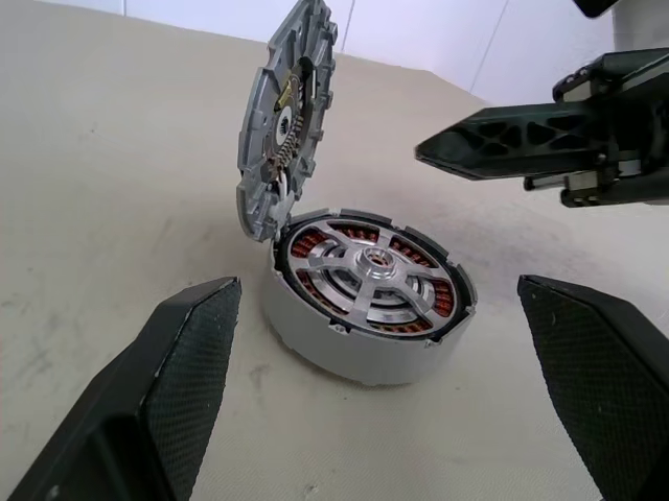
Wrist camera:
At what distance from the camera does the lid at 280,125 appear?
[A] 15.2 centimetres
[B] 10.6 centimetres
[A]
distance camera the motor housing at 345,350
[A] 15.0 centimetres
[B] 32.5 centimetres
[A]
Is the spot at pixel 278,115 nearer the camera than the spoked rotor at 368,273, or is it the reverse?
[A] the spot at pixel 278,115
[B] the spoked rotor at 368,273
[A]
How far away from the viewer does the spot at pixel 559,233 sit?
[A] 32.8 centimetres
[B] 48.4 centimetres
[A]
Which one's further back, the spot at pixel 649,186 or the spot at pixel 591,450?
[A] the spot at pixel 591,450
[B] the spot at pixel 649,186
[B]
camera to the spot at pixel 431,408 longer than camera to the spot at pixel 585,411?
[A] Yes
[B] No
[A]
